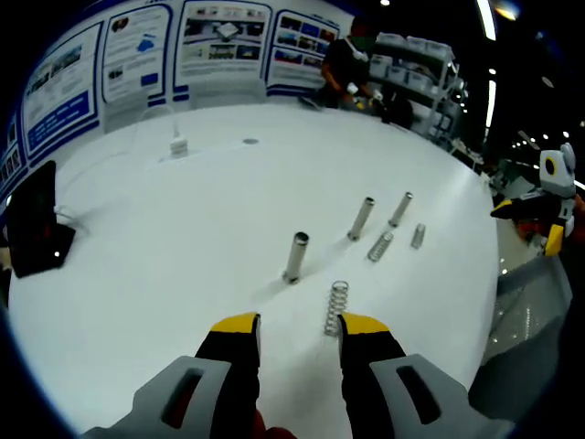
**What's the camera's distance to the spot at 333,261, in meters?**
0.206 metres.

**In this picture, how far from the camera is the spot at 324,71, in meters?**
1.141 metres.

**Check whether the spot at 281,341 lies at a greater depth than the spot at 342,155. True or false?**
False.

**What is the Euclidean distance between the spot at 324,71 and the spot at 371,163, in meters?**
1.226 metres.

